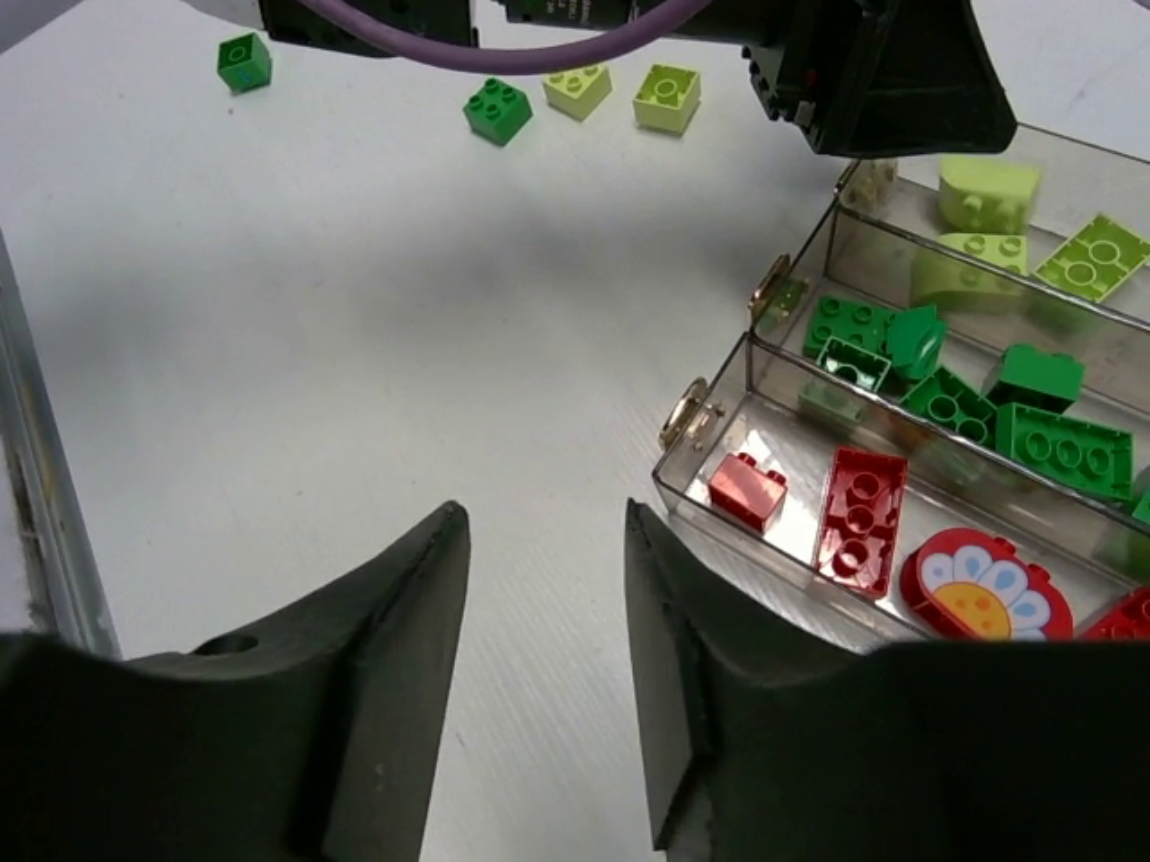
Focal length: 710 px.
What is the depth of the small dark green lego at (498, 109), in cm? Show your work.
Real span ≈ 3.7 cm
Edge pixels: (478, 132), (517, 89)
Span in the image = √((517 - 478)² + (132 - 89)²) = 58 px
Depth = focal length · real span / span in the image = 710 · 3.7 / 58 = 45.3 cm
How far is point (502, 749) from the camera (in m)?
0.338
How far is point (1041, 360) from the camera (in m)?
0.312
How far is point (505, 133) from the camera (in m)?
0.465
